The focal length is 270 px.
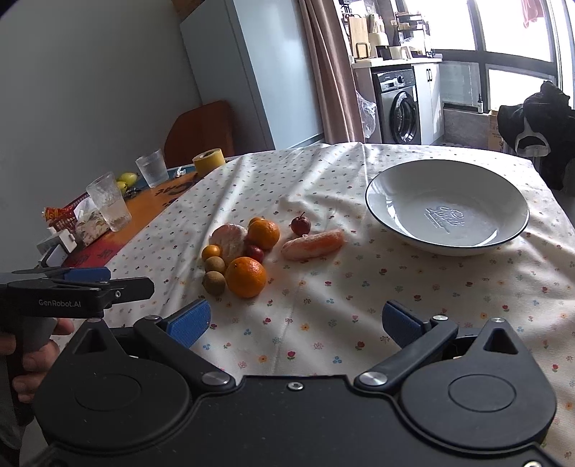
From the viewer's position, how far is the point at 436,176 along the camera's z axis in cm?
34.0

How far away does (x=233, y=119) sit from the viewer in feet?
3.877

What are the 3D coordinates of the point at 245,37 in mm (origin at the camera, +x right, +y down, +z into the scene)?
(-198, -798, 839)

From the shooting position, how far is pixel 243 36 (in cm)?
83.2

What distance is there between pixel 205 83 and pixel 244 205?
3.647ft

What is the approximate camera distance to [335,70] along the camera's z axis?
1125 millimetres

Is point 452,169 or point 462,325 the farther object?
point 452,169

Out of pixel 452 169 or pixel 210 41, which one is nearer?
pixel 452 169

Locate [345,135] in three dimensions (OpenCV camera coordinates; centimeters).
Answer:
(25.3, -51.2, 127.7)

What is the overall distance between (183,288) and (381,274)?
0.227 m

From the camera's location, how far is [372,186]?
326mm

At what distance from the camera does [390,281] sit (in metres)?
0.242

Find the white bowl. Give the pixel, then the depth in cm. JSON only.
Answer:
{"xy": [446, 248], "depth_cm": 21.2}

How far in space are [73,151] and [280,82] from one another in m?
1.050

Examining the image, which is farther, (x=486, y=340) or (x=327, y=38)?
(x=327, y=38)

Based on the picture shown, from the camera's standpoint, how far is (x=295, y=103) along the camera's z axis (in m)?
1.118

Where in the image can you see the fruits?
(244, 252)

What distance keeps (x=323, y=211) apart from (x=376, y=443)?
0.346m

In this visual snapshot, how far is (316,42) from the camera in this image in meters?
1.030

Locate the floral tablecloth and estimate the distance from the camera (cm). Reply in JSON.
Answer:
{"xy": [323, 316], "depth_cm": 22.7}
